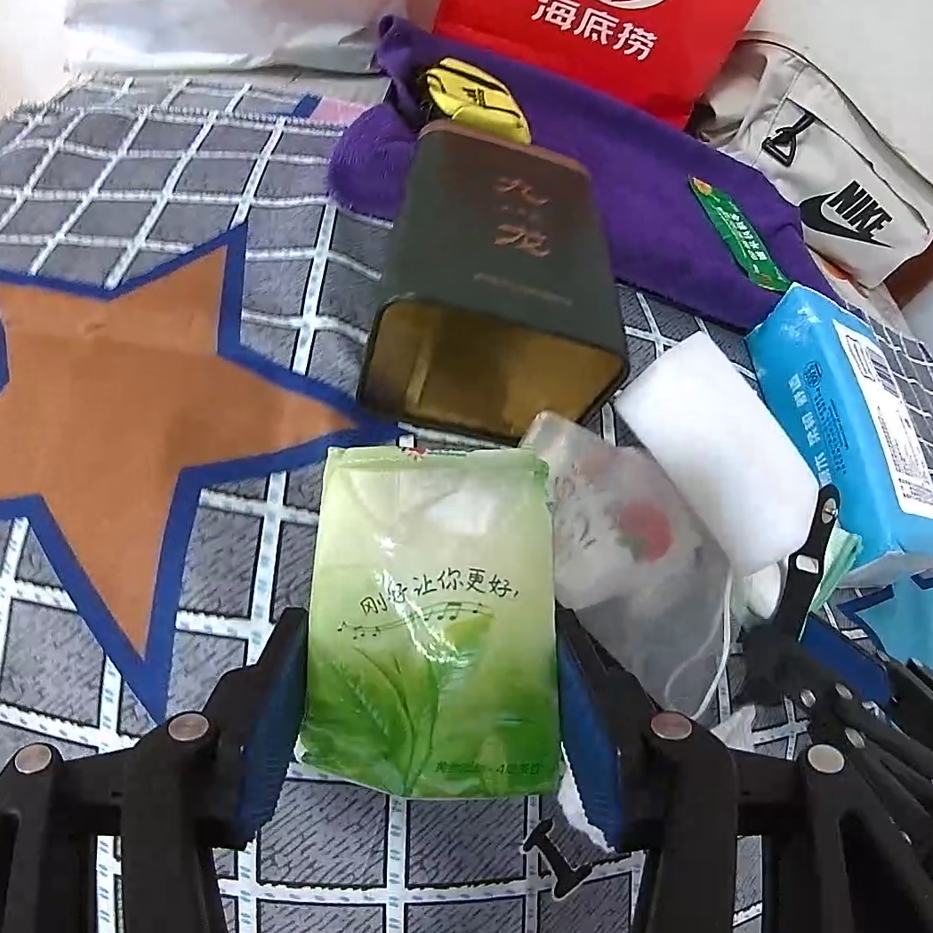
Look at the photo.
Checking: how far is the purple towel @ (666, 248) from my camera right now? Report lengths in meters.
About 0.244 m.
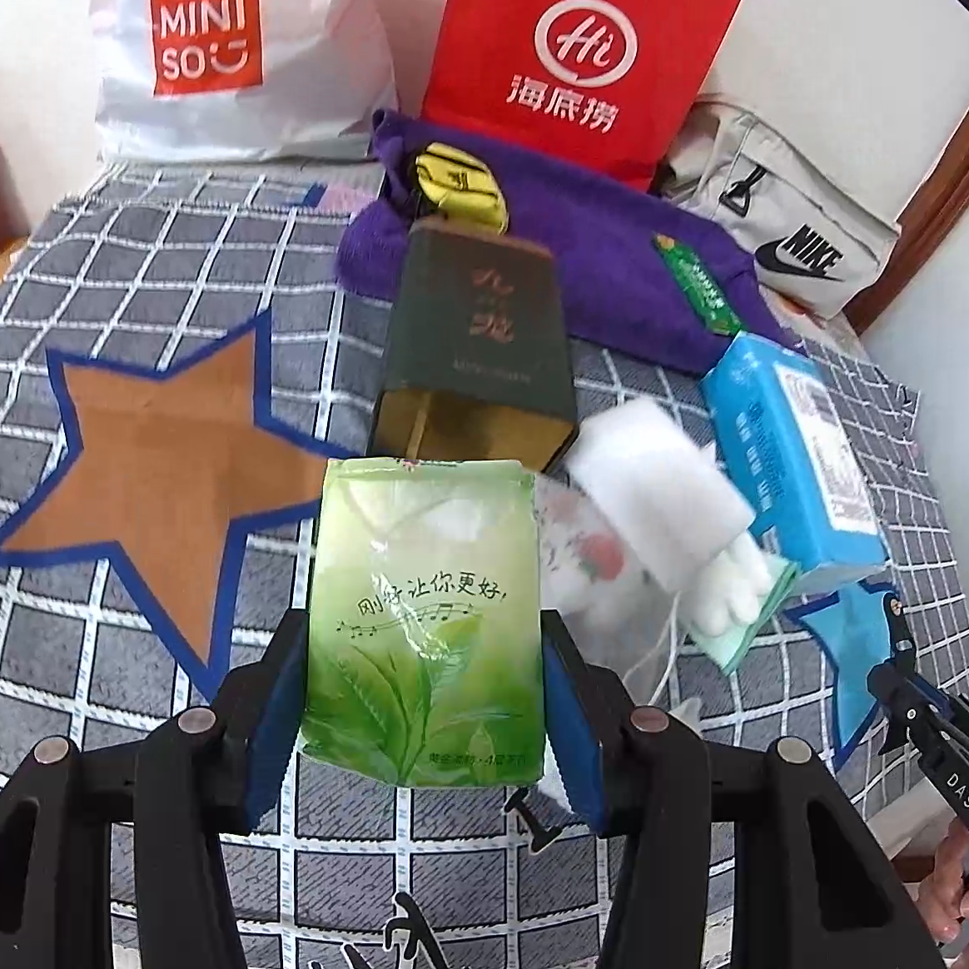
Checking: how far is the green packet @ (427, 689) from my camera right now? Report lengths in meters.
About 0.097 m.
